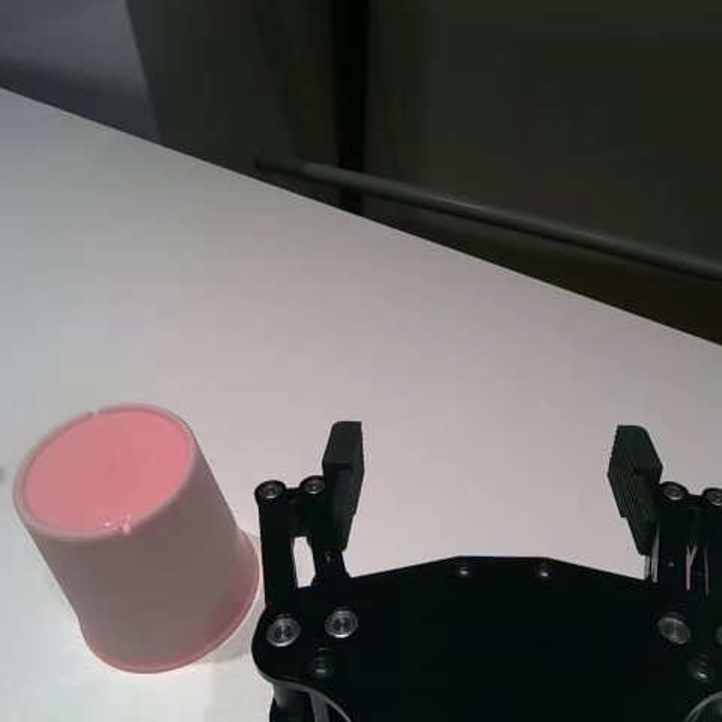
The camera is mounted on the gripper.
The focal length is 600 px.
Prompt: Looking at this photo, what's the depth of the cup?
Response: 176 mm

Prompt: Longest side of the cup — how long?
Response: 100 mm

